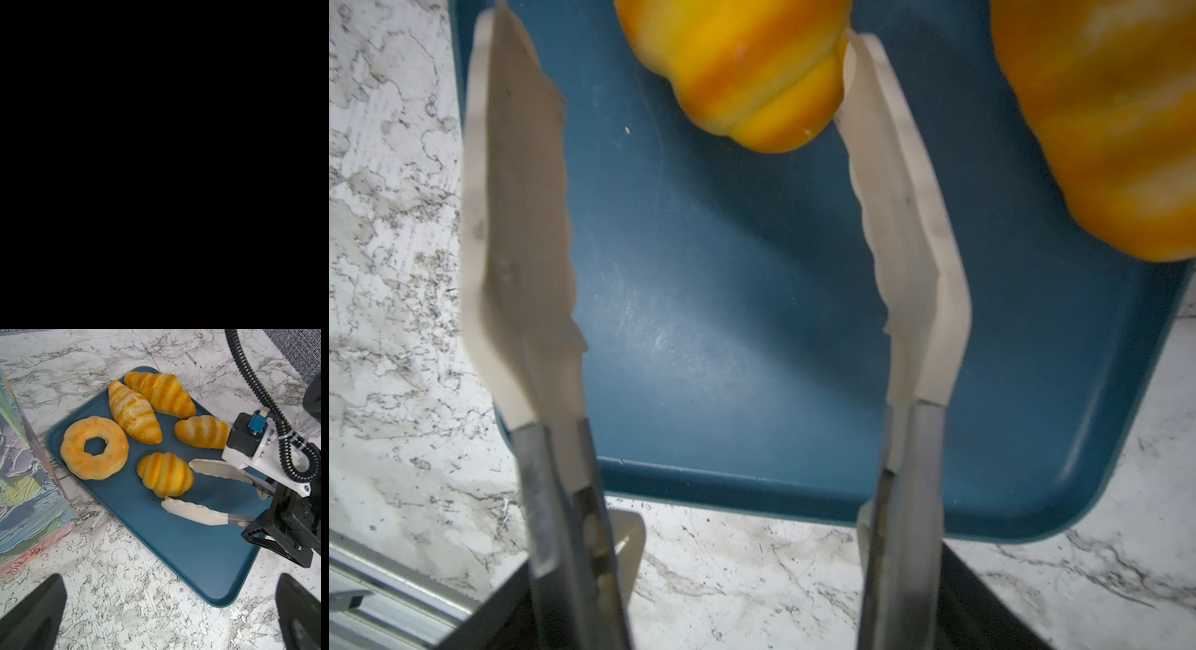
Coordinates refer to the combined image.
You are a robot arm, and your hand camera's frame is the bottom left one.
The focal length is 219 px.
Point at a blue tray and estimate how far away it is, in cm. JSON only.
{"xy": [184, 548], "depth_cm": 33.9}
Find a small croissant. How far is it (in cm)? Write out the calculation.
Pixel: (165, 474)
Endpoints: (150, 454), (180, 495)
Apparent size = sqrt((180 - 150)^2 + (495 - 454)^2) = 51 px
Physical size: about 7.7 cm
Distance = focal length * physical size / apparent size = 219 * 7.7 / 51 = 33.1 cm
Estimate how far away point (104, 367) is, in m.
0.461
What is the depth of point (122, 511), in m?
0.340
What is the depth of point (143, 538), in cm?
33.2
